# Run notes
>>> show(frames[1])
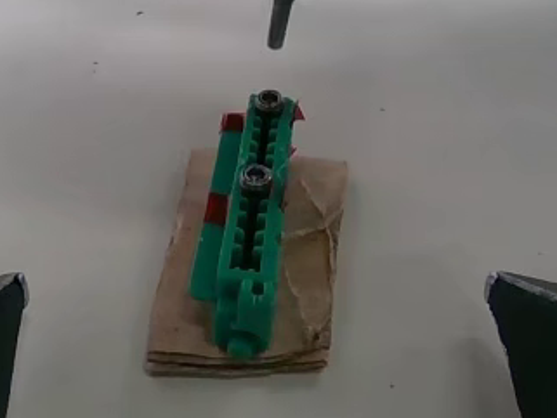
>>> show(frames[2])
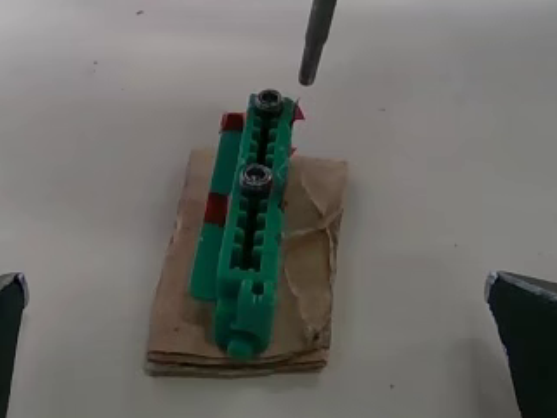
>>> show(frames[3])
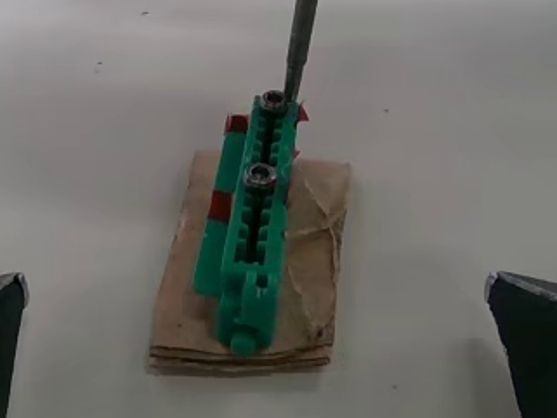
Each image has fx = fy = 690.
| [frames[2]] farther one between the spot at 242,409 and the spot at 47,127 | The spot at 47,127. |
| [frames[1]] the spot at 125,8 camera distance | 17.1 cm. |
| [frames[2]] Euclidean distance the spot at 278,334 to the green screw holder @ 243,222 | 1.7 cm. |
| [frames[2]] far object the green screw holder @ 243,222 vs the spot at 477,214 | The spot at 477,214. |
